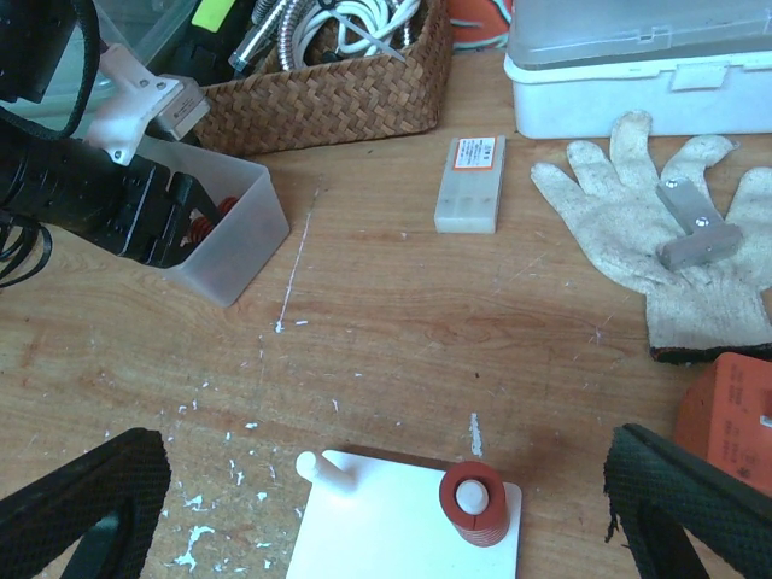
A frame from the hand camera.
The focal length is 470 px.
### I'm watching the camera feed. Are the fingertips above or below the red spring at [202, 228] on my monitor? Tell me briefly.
In the frame, the fingertips are below the red spring at [202, 228].

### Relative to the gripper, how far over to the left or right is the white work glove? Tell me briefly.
From here, 19.7 cm to the right.

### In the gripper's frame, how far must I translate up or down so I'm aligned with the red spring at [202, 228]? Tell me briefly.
You'd move 5.3 cm down.

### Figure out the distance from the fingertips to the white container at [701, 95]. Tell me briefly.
Close to 38.2 cm.

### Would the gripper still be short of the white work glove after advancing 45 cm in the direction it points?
no

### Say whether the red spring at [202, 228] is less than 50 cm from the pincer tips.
yes

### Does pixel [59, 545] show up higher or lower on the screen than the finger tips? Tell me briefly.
Pixel [59, 545] is lower in the picture.

